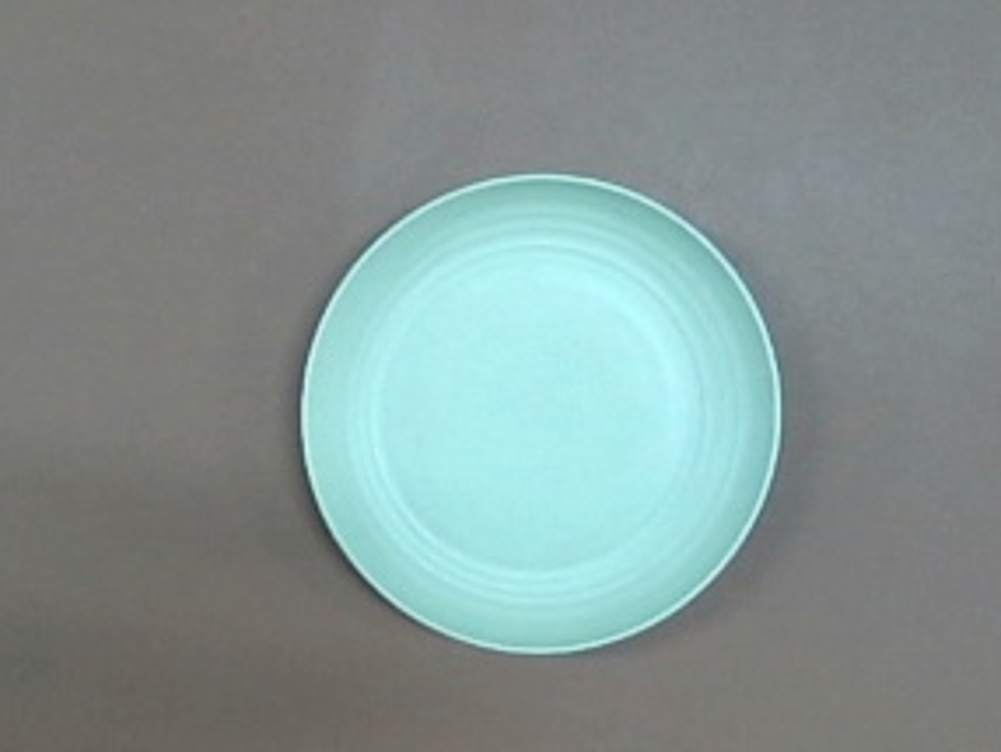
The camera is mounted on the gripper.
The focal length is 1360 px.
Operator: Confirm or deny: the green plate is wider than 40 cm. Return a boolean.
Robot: false
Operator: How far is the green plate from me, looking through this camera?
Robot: Depth: 64.8 cm.
